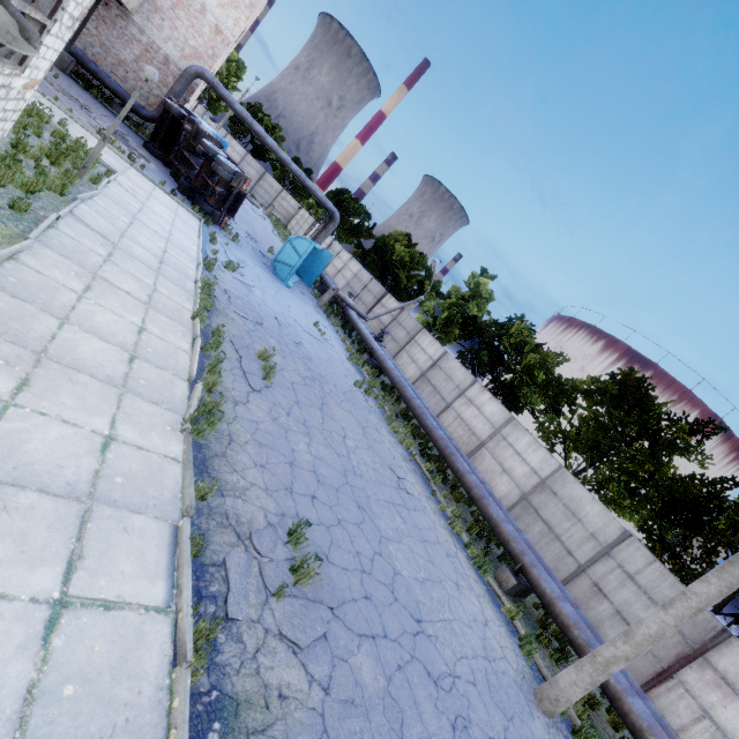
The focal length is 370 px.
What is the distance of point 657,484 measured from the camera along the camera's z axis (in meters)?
13.5

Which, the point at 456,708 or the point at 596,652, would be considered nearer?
the point at 456,708

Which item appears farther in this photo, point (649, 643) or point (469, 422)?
point (469, 422)

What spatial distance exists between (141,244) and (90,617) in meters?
9.35

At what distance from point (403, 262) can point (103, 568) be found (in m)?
32.1

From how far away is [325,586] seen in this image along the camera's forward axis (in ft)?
17.6

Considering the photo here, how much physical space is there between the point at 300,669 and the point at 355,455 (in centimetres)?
587

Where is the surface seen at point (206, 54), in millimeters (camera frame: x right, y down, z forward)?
(-9804, -18881, 22172)

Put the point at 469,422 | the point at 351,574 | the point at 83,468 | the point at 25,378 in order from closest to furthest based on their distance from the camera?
the point at 83,468, the point at 25,378, the point at 351,574, the point at 469,422

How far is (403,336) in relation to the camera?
78.0 feet

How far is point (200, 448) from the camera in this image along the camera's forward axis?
18.5ft

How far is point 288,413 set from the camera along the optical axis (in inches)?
346

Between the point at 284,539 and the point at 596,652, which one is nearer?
the point at 284,539

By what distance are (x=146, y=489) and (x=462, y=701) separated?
5773mm

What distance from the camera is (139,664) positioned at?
3115 mm

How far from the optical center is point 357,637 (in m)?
5.16

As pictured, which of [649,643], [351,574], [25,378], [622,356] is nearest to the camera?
[25,378]

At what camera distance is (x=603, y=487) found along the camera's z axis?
14.9 meters

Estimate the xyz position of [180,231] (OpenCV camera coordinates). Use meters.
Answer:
(-6.80, -4.97, 13.30)

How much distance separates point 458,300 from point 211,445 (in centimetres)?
2701

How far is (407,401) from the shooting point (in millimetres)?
16594

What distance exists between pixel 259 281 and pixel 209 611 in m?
14.7

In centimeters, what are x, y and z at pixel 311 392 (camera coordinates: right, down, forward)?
(-174, 67, 1104)
